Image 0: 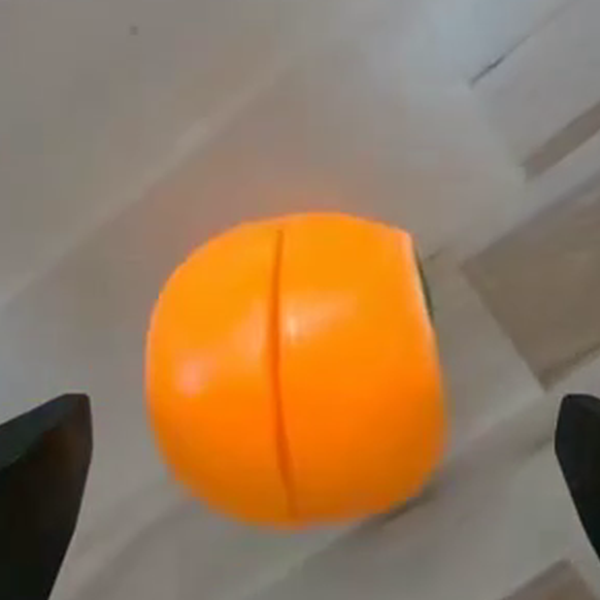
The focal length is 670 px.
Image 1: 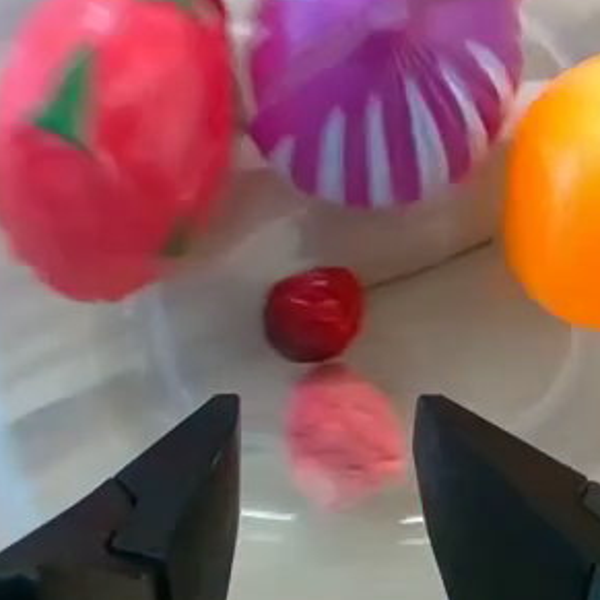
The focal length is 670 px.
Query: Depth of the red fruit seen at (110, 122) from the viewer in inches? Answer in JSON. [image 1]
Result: {"estimate_in": 4.5}
